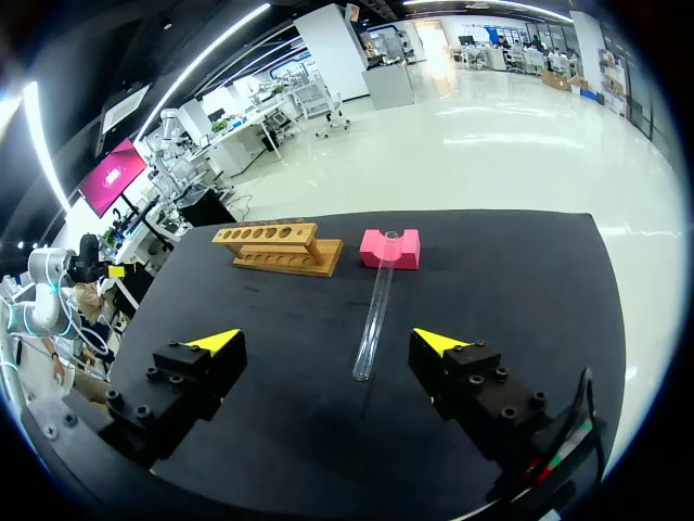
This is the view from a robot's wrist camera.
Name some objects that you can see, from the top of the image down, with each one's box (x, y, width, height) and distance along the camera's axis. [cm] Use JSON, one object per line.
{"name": "white desk", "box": [361, 62, 53, 49], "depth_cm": 282.9}
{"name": "white office chair", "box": [293, 79, 57, 59], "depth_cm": 274.1}
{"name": "white desk", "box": [188, 104, 94, 72], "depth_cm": 338.9}
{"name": "green potted plant", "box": [211, 119, 18, 15], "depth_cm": 352.4}
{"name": "wooden test tube rack", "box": [211, 223, 132, 54], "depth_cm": 41.2}
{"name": "pink block", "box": [360, 229, 61, 40], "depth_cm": 29.1}
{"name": "clear glass test tube", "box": [352, 231, 48, 150], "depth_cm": 26.4}

